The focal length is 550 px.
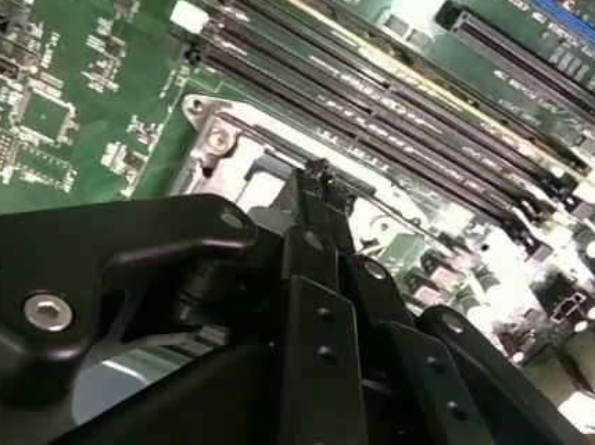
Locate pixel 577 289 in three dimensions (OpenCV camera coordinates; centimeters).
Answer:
(11.4, 2.7, 23.0)

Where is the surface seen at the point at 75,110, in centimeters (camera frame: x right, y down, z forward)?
(-7.8, -3.9, 18.9)

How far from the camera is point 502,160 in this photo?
0.200m

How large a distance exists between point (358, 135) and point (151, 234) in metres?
0.114

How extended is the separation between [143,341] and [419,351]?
51mm

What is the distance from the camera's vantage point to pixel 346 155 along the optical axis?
0.201m

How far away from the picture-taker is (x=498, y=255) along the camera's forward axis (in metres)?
0.227

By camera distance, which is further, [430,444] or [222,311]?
[222,311]

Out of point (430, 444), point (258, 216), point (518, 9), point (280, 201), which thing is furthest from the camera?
point (518, 9)

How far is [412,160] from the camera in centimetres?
20.0

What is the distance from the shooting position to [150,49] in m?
0.180

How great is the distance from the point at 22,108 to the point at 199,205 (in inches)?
4.46

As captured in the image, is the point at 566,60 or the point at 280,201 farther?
the point at 566,60

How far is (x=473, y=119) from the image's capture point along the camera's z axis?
0.195 m

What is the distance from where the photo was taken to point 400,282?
230mm

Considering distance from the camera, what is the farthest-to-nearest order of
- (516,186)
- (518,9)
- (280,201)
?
(516,186) → (518,9) → (280,201)

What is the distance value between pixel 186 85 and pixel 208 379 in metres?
0.131

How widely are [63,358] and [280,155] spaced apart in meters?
0.136

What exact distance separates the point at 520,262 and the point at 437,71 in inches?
3.57

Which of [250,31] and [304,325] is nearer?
[304,325]

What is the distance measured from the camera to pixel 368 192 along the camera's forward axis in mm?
208

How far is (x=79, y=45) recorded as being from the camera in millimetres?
178

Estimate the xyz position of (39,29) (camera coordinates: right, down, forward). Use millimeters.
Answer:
(-84, -63, 175)
